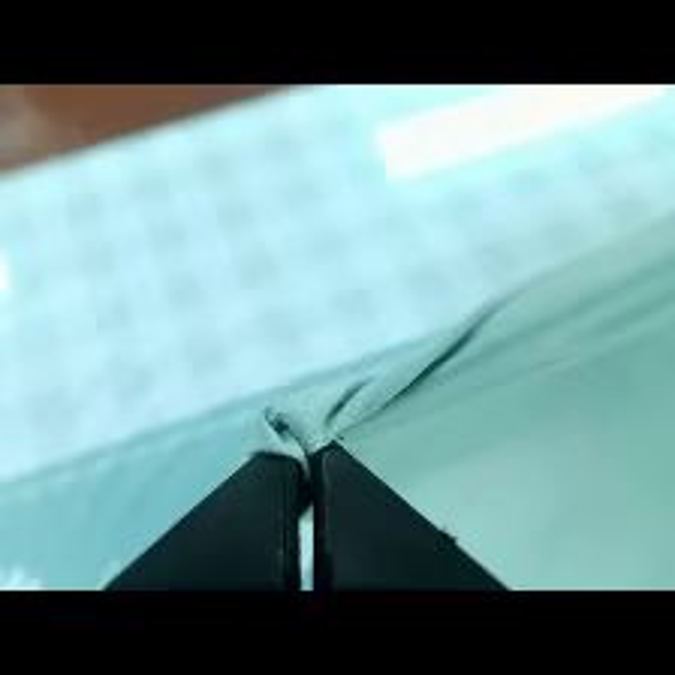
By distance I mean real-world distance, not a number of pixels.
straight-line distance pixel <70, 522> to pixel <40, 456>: 0.074 metres
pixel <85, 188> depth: 0.834 metres
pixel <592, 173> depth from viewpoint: 0.799 metres
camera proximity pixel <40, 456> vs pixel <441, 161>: Pixel <40, 456>
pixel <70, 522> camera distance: 0.660 metres
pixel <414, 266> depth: 0.758 metres
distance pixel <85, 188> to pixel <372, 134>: 0.337 metres
